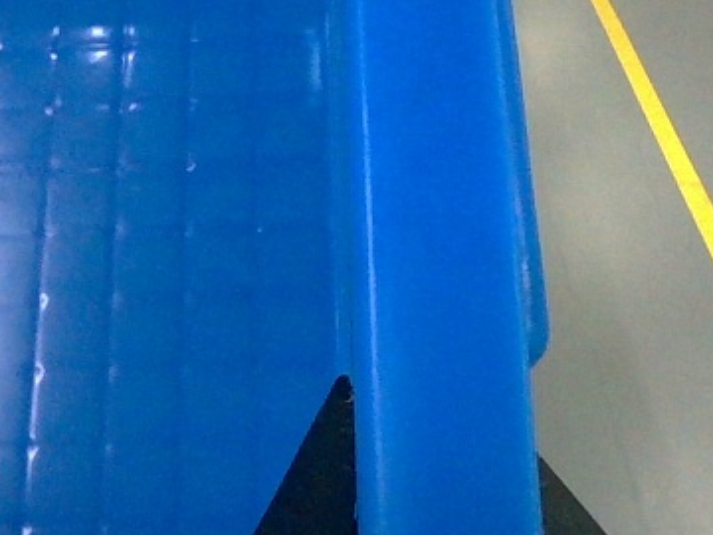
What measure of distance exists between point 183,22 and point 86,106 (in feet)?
0.134

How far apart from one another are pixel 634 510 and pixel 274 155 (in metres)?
1.209

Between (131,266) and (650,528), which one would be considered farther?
(650,528)

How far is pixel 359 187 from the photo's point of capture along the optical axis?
0.074 m

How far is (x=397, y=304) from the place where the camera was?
72mm

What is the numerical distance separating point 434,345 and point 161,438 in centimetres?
16.8

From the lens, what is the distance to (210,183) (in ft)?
0.783

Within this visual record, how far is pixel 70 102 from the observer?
9.67 inches

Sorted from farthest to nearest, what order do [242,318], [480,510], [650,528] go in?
[650,528]
[242,318]
[480,510]

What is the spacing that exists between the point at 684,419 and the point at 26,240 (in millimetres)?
1351

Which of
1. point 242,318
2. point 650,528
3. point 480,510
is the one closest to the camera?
point 480,510

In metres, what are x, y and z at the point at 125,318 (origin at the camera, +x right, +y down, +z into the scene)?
(-0.068, 0.015, 0.231)

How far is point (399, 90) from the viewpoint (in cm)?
7.6

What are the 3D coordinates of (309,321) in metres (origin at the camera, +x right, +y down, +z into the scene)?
(-0.013, 0.015, 0.227)

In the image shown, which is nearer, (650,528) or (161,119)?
(161,119)

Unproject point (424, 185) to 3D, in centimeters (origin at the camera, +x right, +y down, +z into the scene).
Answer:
(0.6, -0.8, 7.4)

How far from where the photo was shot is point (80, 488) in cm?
22.0

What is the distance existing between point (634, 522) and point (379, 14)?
52.27 inches

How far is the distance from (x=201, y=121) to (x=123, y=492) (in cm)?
11.0

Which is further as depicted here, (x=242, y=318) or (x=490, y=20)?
(x=242, y=318)

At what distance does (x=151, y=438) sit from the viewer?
8.78 inches

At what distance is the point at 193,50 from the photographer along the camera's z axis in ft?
0.812

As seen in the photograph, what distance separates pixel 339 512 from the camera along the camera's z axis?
0.072m
